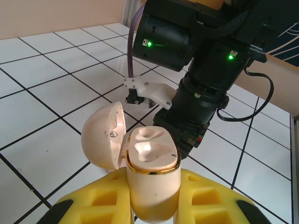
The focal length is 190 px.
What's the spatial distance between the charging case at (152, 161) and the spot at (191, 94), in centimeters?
Best guess: 16.2 centimeters.

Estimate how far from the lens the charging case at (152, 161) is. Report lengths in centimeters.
I'd estimate 7.3 centimeters.

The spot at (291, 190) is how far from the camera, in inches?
The camera is 13.3 inches from the spot at (291, 190).

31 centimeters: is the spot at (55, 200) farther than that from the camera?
no

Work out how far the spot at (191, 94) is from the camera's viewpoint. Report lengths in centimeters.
22.2 centimeters from the camera.

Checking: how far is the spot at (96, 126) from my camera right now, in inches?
It's about 2.6 inches away.

